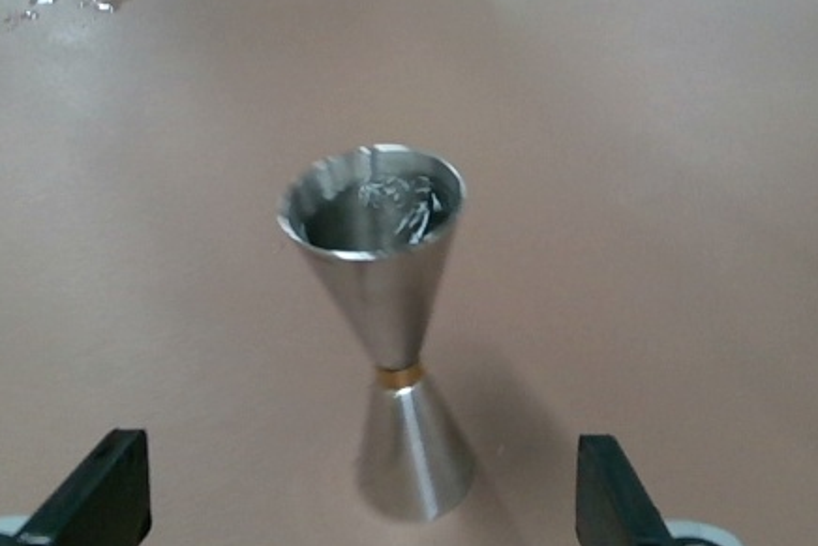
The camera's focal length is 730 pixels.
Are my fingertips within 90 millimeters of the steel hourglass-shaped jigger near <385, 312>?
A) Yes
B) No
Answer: A)
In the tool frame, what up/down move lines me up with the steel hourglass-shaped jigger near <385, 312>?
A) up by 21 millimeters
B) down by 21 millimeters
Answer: A)
